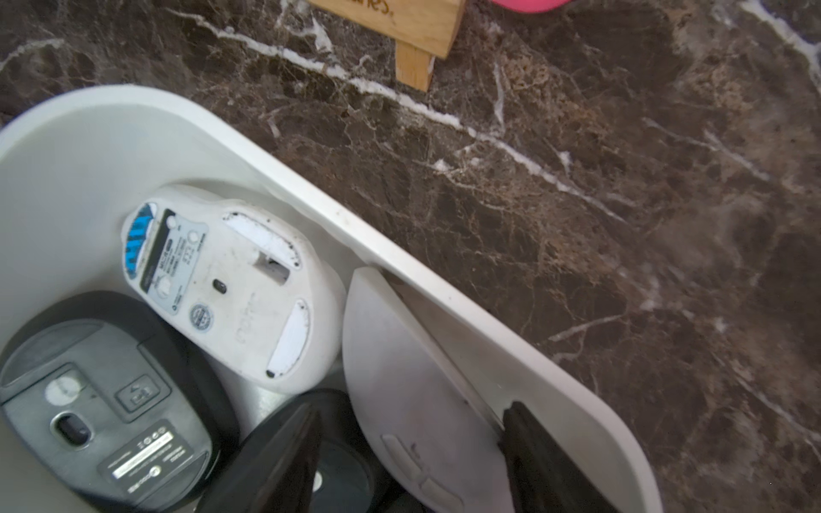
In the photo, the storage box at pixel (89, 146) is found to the left of the gripper.
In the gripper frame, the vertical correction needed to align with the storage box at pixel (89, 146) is 7.5 centimeters up.
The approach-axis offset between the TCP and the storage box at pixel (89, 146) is 4.4 centimeters.
